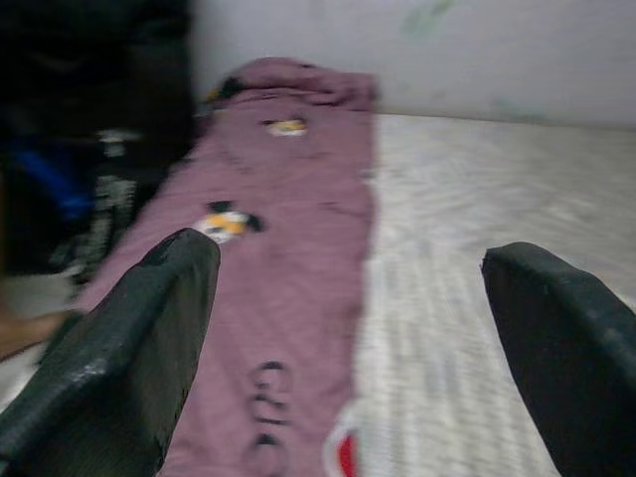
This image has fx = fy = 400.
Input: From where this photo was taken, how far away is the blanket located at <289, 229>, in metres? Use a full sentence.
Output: In this image, the depth of the blanket located at <289, 229> is roughly 0.726 metres.
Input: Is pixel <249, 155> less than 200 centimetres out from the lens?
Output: Yes
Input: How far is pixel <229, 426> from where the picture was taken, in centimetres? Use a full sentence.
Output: The estimated depth of pixel <229, 426> from the camera is 42.7 centimetres.
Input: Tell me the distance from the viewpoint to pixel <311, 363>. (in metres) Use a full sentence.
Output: The z-distance from the camera to pixel <311, 363> is 0.487 metres.
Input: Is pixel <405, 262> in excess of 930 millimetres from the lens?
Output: No
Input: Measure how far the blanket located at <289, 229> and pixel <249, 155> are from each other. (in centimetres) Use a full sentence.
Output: Going straight from the blanket located at <289, 229> to pixel <249, 155> covers 30.6 centimetres.
